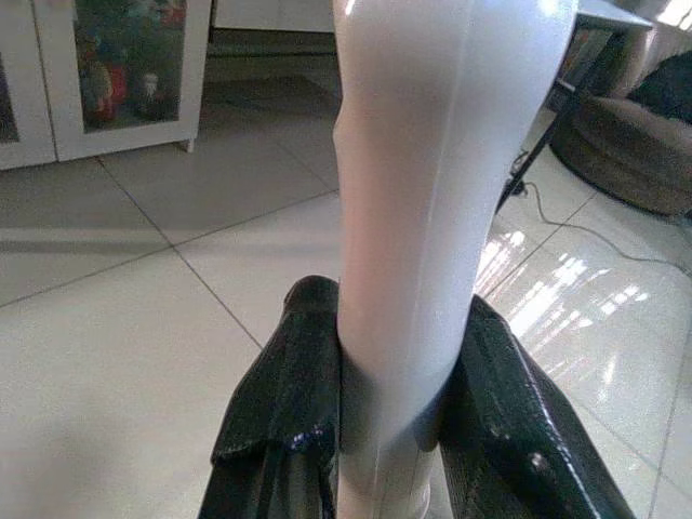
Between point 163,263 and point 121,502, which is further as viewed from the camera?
point 163,263

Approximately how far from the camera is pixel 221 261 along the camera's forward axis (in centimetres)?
89.0

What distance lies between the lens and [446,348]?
0.210 ft

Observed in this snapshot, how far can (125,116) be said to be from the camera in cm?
91.5

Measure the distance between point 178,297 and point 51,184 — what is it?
0.376 m

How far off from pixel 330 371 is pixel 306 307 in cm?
1.3

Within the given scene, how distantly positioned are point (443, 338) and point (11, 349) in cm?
81.5

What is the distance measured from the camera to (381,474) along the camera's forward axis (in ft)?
0.260

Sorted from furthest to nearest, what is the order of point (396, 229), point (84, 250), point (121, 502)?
point (84, 250), point (121, 502), point (396, 229)

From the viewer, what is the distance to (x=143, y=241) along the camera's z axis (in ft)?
2.840

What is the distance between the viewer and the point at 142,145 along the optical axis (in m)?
0.982

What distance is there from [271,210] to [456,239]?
3.294 ft

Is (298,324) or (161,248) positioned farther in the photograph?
(161,248)

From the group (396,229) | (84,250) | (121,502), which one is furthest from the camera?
(84,250)

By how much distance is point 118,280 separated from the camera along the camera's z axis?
80.1 centimetres

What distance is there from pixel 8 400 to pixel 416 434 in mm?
759

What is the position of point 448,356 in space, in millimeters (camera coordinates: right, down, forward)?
(15, 14, 65)

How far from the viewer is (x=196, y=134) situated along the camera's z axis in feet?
3.436

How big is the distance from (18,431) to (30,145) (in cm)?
52.3

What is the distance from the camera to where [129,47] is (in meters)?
0.828

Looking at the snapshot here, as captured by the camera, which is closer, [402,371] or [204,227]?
[402,371]

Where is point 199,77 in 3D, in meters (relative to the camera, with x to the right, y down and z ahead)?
(-0.324, -0.402, 0.945)

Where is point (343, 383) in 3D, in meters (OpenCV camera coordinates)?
(-0.001, 0.020, 0.071)
